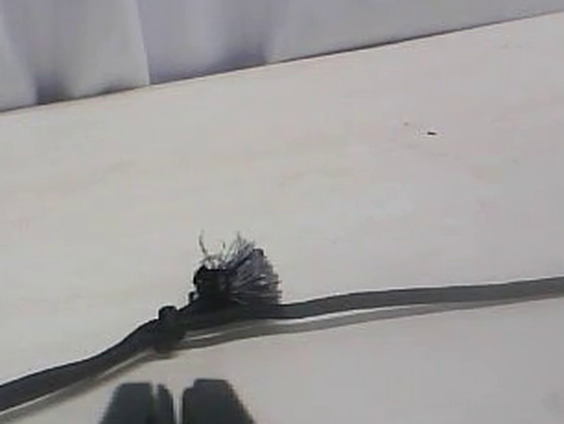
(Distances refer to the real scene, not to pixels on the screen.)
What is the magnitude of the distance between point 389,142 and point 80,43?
252 millimetres

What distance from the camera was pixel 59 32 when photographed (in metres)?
0.672

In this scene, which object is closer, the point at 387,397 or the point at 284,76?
the point at 387,397

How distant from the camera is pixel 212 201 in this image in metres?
0.545

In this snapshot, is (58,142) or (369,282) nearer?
(369,282)

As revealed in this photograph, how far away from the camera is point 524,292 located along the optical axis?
45.0cm

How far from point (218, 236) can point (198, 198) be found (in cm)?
4.6

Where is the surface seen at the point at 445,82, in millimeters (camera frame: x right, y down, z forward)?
(113, -91, 664)

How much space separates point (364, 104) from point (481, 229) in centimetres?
17.3

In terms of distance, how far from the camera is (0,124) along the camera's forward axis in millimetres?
662

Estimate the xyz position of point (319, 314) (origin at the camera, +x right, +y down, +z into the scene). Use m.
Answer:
(0.018, 0.049, 0.438)

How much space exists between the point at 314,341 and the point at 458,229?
0.120 meters

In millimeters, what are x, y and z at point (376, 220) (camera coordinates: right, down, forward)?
(52, 5, 516)

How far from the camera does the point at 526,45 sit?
70.5cm

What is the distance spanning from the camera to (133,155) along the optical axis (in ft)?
1.983

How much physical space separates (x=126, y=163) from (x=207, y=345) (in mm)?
205

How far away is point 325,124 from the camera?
24.52 inches

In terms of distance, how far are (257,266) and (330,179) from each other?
113 millimetres

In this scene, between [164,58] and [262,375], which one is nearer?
[262,375]

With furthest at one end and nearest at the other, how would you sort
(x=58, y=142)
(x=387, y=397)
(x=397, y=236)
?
(x=58, y=142), (x=397, y=236), (x=387, y=397)

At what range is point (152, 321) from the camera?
0.437 m

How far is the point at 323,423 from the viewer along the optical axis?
38.0 centimetres

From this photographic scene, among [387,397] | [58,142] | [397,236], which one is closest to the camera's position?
[387,397]
